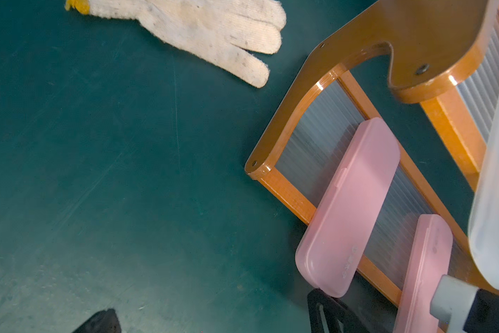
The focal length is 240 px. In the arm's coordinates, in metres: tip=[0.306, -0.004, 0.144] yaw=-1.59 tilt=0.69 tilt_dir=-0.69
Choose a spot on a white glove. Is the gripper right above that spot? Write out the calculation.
White glove: at (191, 5)
Spot straight below the gripper: (165, 248)
Offset right in the picture ~ 0.017 m
Offset up in the picture ~ 0.205 m
Picture right, in the arm's axes = (cos(yaw), sin(yaw)) = (cos(-1.59), sin(-1.59)) = (-0.019, -1.000)
Picture up, in the arm's axes = (-sin(yaw), cos(yaw)) = (1.000, -0.019)
Move = offset right * picture right + offset up * picture up = 0.017 * (-0.019, -1.000) + 0.205 * (1.000, -0.019) = (0.205, -0.021) m
New position = tip + move = (0.306, -0.004) + (0.205, -0.021) = (0.511, -0.025) m
Length of the move = sqrt(0.205**2 + (-0.021)**2) = 0.206 m
Lined up (within 0.02 m)? 0.206 >= 0.02, so no
